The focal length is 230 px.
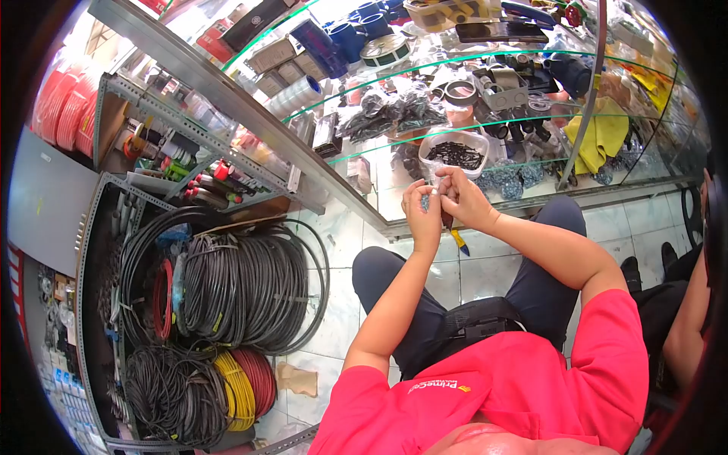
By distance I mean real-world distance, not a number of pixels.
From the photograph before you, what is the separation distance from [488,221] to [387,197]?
57.2cm

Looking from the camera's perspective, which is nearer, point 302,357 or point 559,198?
point 559,198

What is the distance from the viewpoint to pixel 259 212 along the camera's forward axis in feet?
4.242

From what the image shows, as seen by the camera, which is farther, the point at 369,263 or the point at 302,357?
the point at 302,357

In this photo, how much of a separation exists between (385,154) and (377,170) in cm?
7.5

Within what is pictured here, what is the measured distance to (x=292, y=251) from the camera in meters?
1.197

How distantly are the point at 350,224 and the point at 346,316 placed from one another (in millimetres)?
426

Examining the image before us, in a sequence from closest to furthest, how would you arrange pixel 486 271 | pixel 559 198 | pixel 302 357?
pixel 559 198
pixel 486 271
pixel 302 357

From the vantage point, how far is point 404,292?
378 millimetres

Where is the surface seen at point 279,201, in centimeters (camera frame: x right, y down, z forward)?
(-51.5, -18.7, 129.1)

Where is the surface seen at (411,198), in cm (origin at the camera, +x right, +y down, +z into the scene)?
(8.1, -6.4, 42.3)

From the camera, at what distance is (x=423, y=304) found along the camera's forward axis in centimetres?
46.4

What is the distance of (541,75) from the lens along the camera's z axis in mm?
384

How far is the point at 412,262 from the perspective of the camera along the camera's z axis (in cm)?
39.6

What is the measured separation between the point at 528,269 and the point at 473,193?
0.200 metres

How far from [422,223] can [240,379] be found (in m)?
1.084

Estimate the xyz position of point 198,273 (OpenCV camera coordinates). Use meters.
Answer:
(-0.671, 0.158, 0.740)

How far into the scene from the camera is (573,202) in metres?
0.305

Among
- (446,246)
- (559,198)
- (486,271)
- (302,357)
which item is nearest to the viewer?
(559,198)

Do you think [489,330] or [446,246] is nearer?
[489,330]

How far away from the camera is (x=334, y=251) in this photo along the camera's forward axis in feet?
3.628

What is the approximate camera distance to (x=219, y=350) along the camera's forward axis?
2.880ft

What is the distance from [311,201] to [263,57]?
0.919 m
